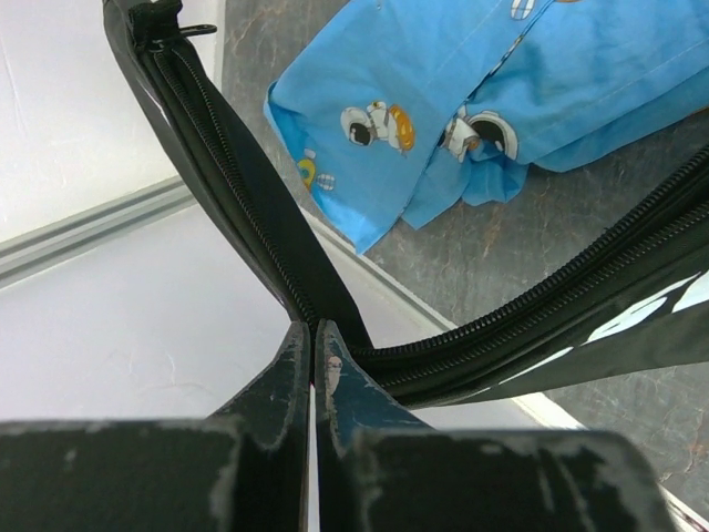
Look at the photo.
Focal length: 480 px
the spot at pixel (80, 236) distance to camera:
49.1 centimetres.
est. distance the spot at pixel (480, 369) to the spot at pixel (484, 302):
27.6 centimetres.
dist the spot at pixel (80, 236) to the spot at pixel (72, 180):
6.0 centimetres.
